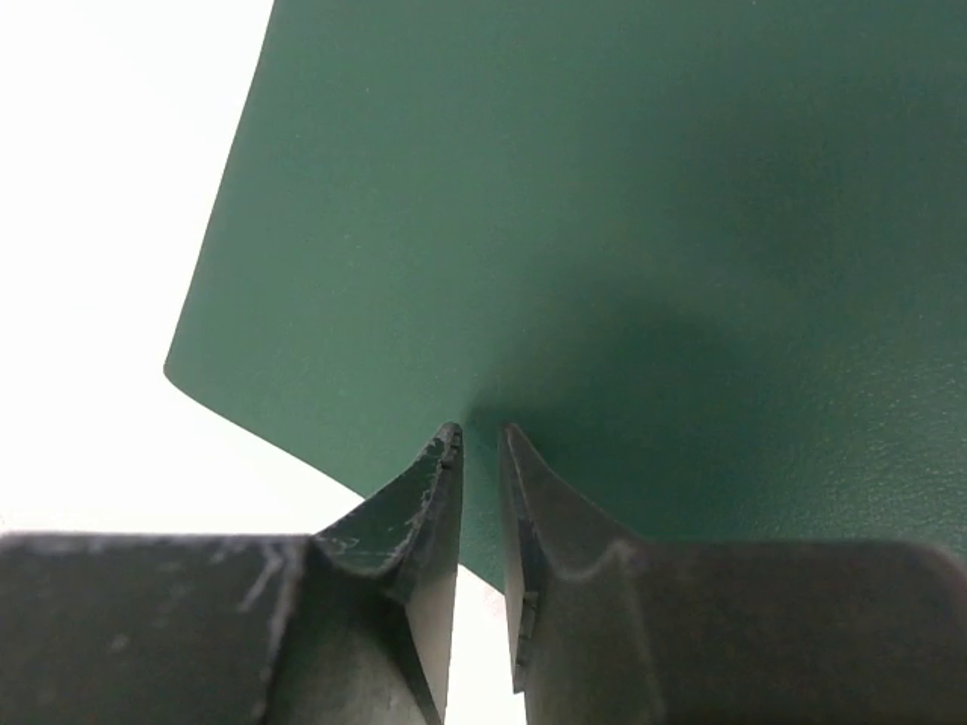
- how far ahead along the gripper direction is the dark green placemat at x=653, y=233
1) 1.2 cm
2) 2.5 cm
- 2
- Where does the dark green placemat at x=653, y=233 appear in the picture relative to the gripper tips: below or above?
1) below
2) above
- 2
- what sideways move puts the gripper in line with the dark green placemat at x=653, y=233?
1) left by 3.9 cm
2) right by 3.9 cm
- 2
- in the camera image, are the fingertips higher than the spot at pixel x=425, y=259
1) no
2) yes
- 1
